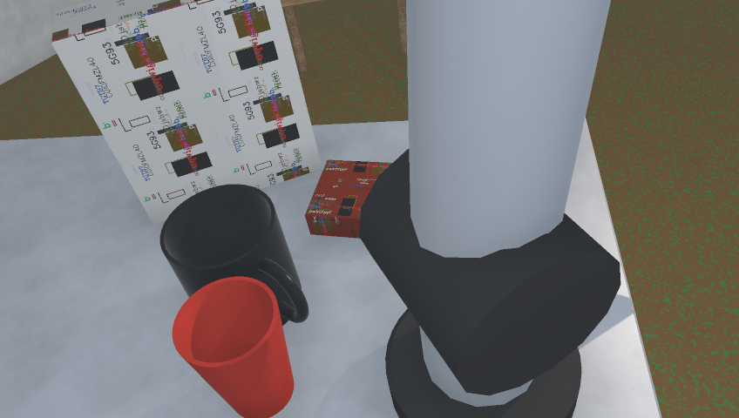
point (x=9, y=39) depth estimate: 238.9 cm
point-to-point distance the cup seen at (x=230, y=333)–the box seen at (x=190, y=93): 21.3 cm
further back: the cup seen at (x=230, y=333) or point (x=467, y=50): The cup seen at (x=230, y=333)
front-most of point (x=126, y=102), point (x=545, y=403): Point (x=545, y=403)
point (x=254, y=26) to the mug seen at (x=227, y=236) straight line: 17.7 cm
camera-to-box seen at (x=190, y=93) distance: 51.5 cm
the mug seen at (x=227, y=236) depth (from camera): 51.1 cm
